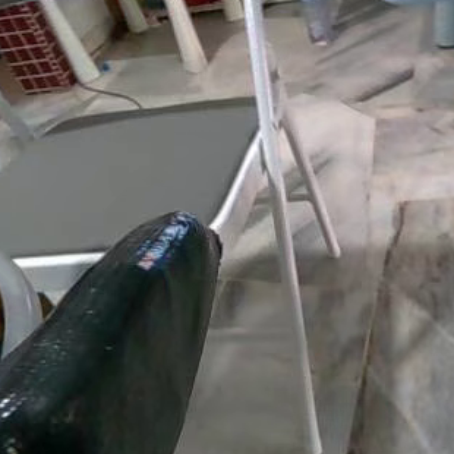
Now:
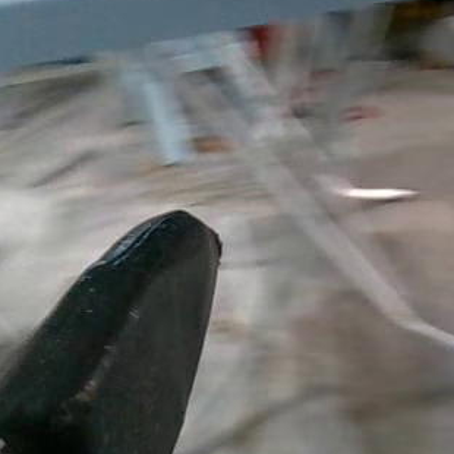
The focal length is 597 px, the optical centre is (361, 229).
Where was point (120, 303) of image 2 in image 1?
on the gripper
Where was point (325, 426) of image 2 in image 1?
out of view
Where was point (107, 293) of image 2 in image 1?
on the gripper
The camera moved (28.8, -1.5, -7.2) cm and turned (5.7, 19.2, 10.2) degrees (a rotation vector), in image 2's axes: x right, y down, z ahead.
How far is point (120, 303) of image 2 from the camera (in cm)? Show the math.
Match in image 1: it moves with the camera, so can't triangulate
Depth ~ 6.8 cm
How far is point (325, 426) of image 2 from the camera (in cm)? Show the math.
Match in image 1: out of view, so can't triangulate
Depth ~ 94.5 cm
